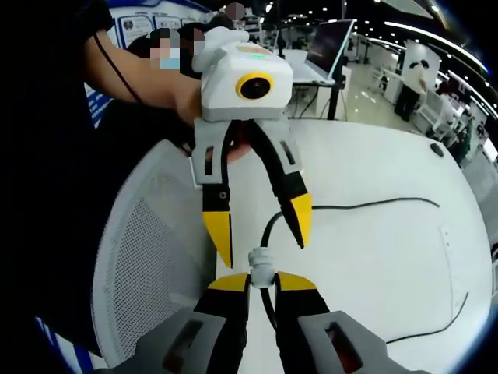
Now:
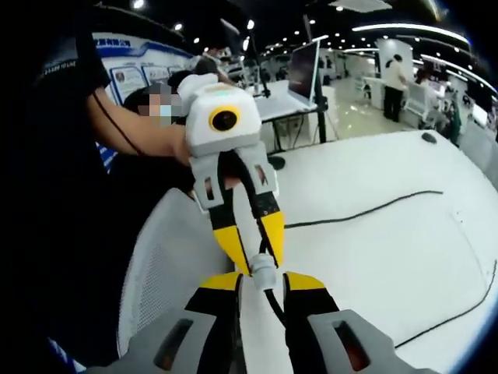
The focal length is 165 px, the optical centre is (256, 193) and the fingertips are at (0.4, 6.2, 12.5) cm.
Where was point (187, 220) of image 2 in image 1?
[174, 174]
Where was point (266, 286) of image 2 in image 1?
[263, 284]
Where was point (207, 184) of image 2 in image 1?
[208, 154]
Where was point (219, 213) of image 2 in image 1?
[213, 193]
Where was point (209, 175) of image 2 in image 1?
[213, 144]
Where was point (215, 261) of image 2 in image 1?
[195, 231]
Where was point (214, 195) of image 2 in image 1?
[213, 170]
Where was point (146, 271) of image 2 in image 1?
[124, 231]
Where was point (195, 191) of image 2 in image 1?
[192, 158]
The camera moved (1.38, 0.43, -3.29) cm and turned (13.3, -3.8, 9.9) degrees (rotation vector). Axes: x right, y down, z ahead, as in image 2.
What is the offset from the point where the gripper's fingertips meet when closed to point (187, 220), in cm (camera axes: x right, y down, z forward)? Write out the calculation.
Same point in image 1: (174, 174)
Lens distortion: small
Corrected for the turn = (174, 174) rotated by (-13.3, 3.8, -9.9) degrees = (188, 226)
Parallax in y = 226 - 220 = 6 px, too small to triangulate
Depth by eye ≈ 30.4 cm
Right of the camera ≈ -13.5 cm
Down from the camera ≈ 5.2 cm
Offset = (right, down, depth) - fingertips = (-13.5, 5.2, 30.4) - (0.4, 6.2, 12.5) = (-13.9, -1.0, 17.9) cm
Between the fingers? no
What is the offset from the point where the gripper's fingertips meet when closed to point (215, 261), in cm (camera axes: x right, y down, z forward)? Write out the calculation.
Same point in image 1: (195, 231)
Lens distortion: too large to triangulate
Depth by eye ≈ 31.0 cm
Right of the camera ≈ -8.4 cm
Down from the camera ≈ 13.8 cm
Offset = (right, down, depth) - fingertips = (-8.4, 13.8, 31.0) - (0.4, 6.2, 12.5) = (-8.8, 7.6, 18.5) cm
Between the fingers? no
